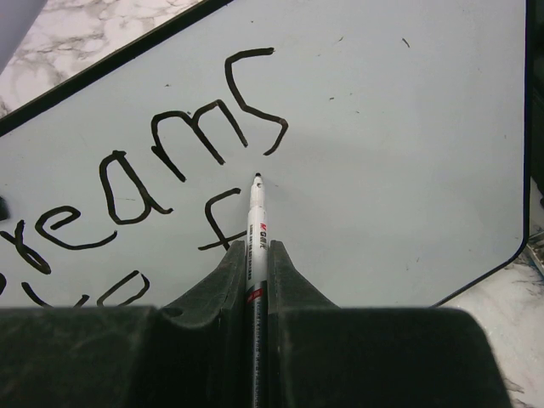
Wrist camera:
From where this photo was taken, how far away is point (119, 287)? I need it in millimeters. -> around 195 mm
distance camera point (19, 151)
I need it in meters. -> around 0.145 m
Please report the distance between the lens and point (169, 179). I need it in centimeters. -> around 17.1 cm
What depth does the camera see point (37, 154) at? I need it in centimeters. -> around 14.7 cm
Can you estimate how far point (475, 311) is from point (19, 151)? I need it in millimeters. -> around 374 mm
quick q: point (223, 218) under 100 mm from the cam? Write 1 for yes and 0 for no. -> 0
